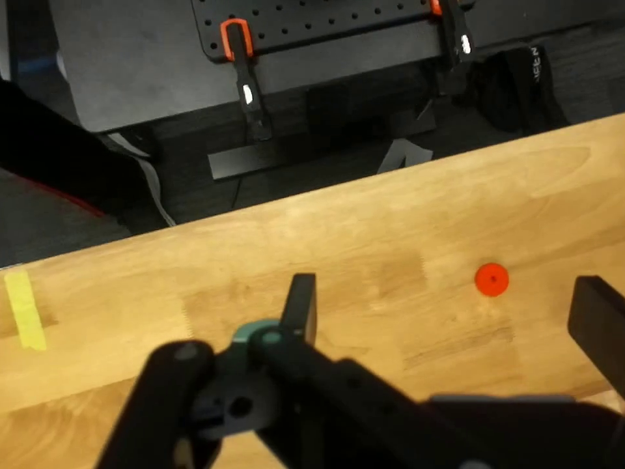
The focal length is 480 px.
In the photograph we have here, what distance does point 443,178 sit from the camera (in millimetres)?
535

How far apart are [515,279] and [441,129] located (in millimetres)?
856

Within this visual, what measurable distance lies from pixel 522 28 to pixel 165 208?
1044 mm

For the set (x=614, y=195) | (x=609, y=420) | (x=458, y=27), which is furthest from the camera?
(x=614, y=195)

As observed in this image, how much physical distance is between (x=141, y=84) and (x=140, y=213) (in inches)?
30.68

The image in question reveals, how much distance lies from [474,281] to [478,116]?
0.90 metres

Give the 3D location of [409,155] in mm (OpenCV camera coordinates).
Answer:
(266, -217, 1294)

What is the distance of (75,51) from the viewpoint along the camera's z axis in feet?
1.76

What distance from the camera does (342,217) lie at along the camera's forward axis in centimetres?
53.8

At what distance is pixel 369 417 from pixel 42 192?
58.07 inches

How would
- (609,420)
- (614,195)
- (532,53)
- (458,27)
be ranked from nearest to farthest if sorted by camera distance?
(609,420), (458,27), (614,195), (532,53)

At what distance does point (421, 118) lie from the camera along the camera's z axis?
1.30 metres

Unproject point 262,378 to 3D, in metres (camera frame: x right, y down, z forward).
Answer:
(-0.011, 0.033, 0.110)

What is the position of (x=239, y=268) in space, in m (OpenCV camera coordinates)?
(-0.081, 0.038, 0.541)

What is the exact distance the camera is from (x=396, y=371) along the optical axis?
1.750 ft

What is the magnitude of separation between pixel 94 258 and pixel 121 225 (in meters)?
0.77

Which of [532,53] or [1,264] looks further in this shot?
[1,264]

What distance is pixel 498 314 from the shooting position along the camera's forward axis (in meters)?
0.53

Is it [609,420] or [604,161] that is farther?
[604,161]

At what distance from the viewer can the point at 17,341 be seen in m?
0.55

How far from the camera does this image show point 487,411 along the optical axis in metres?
0.09

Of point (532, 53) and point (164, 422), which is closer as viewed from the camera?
point (164, 422)

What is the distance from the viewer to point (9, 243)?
1352 mm
